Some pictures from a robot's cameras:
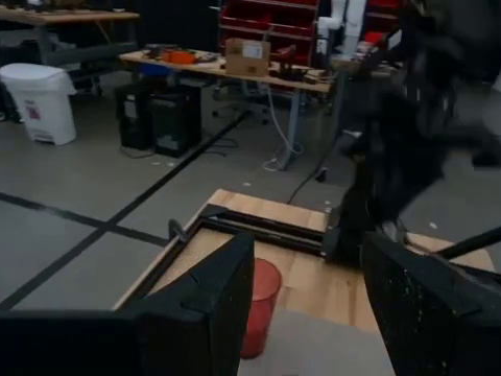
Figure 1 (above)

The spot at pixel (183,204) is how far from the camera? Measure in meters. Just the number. 2.55
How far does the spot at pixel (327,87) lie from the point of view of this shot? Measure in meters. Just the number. 2.63
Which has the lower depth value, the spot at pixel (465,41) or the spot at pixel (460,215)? spot at pixel (465,41)
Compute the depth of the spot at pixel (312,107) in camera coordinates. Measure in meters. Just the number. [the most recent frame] 4.78
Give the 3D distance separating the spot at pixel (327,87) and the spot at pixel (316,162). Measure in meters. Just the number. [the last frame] 0.84
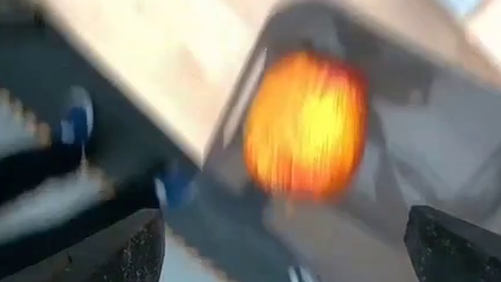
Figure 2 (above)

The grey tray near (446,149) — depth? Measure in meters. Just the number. 0.26
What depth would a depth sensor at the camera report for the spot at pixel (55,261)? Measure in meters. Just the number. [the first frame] 1.99
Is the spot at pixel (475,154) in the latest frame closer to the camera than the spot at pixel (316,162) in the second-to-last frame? yep
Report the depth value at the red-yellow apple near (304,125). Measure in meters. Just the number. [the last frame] 0.21
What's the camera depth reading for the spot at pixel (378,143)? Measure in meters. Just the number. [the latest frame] 0.27
